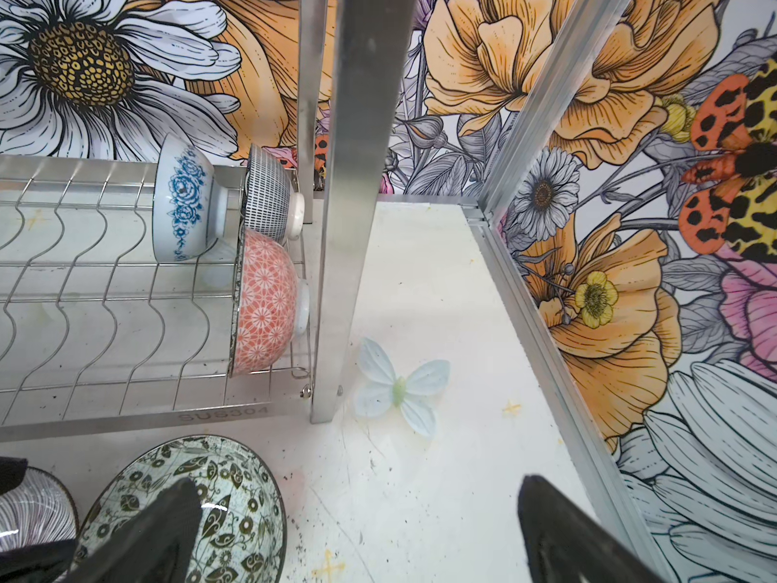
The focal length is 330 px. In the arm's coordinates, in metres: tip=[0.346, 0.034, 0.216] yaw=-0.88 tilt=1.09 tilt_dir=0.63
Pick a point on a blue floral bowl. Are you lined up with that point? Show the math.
Blue floral bowl: at (184, 202)
Spot straight below the gripper: (322, 534)
Error right in the image: about -0.141 m
Error up in the image: about 0.225 m
Image right, in the arm's axes = (cos(yaw), sin(yaw)) = (cos(-0.88), sin(-0.88)) = (0.637, -0.771)
Image up, in the arm's axes = (-sin(yaw), cos(yaw)) = (0.771, 0.637)
Move = error right * image right + error up * image up = -0.141 * (0.637, -0.771) + 0.225 * (0.771, 0.637) = (0.084, 0.252) m
Goal = tip + move = (0.346, 0.034) + (0.084, 0.252) = (0.430, 0.286) m
Distance to move = sqrt(0.084^2 + 0.252^2) = 0.266 m
Lined up (within 0.02 m)? 0.266 >= 0.02, so no
